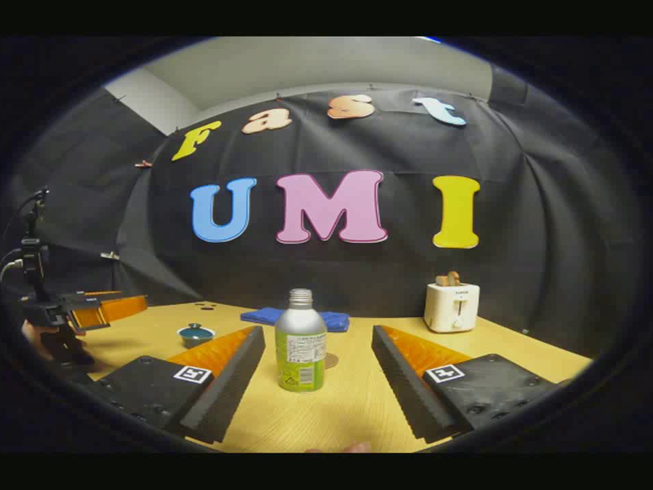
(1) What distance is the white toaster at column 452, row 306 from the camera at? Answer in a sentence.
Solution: The white toaster at column 452, row 306 sits 0.433m from the camera.
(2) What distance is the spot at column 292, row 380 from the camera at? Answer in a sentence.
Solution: The spot at column 292, row 380 sits 0.210m from the camera.
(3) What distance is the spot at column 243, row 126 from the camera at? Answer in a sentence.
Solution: The spot at column 243, row 126 sits 0.736m from the camera.
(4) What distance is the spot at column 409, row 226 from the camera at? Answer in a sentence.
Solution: The spot at column 409, row 226 sits 0.635m from the camera.
